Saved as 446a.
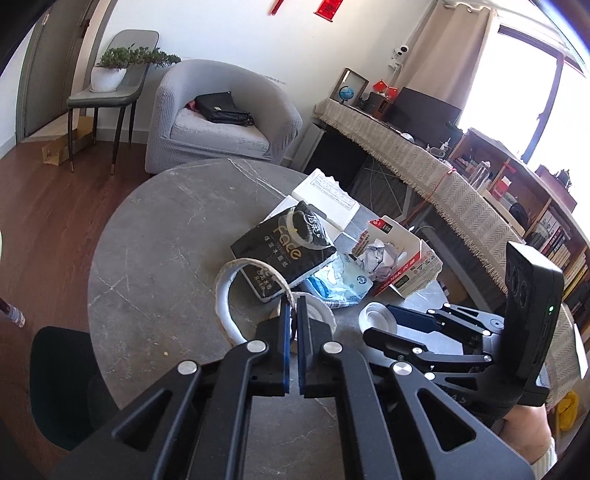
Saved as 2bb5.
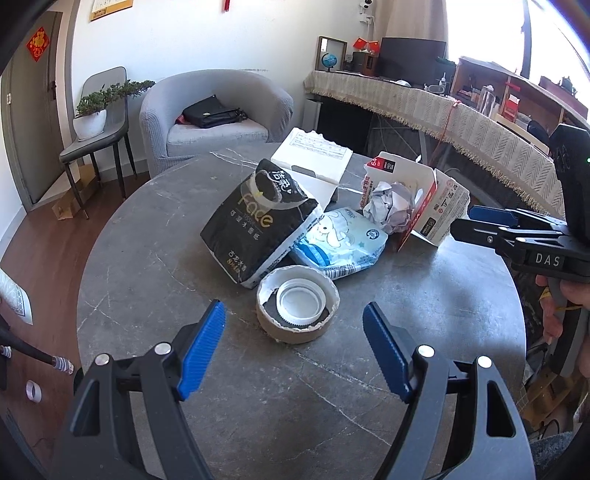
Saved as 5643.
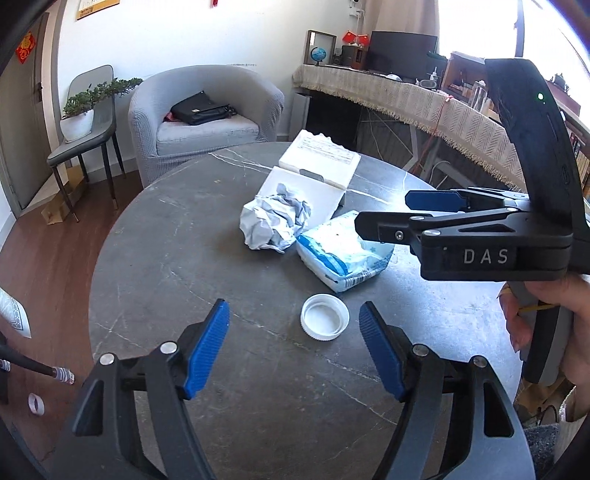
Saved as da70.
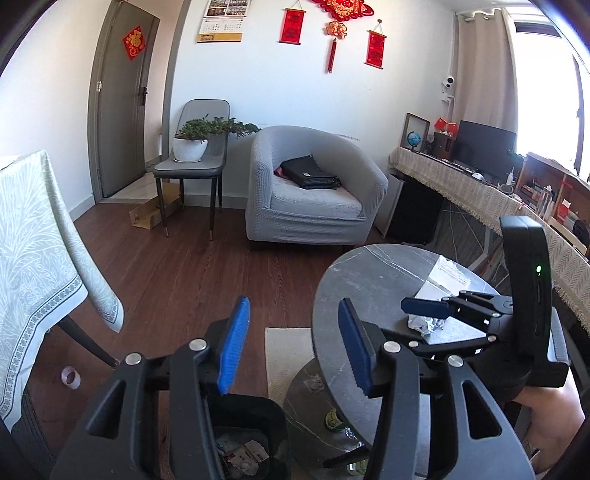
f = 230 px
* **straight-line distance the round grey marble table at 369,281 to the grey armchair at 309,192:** 0.870 m
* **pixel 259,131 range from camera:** 1.232 m
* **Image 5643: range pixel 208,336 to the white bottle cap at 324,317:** 0.085 m
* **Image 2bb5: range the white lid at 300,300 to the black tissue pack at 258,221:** 0.059 m
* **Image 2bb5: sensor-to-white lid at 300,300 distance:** 0.148 m
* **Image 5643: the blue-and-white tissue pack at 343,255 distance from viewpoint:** 0.171 m
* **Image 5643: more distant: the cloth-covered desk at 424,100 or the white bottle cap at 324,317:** the cloth-covered desk
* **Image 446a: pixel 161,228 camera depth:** 0.187 m
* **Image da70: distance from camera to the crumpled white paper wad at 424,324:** 0.256 m
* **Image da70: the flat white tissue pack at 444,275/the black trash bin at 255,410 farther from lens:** the black trash bin
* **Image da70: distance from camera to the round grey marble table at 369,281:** 0.358 m
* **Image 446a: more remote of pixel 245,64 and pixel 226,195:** pixel 245,64
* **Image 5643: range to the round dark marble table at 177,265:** 0.162 m
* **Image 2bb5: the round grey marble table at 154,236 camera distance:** 0.178 m
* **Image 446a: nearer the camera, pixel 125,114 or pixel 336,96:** pixel 125,114
